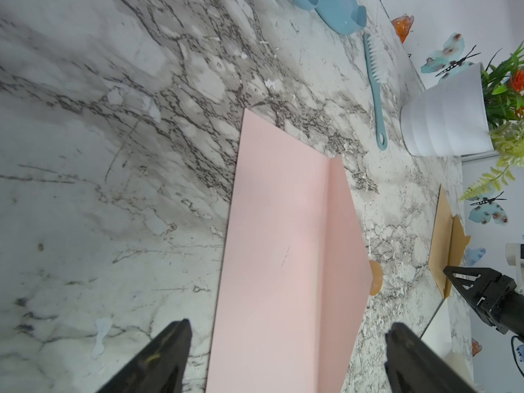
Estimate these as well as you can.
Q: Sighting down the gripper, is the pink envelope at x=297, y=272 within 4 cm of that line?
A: nope
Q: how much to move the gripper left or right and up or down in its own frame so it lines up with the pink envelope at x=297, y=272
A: right by 1.0 cm, down by 6.0 cm
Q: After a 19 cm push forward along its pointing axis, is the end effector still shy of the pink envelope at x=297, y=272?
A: nope
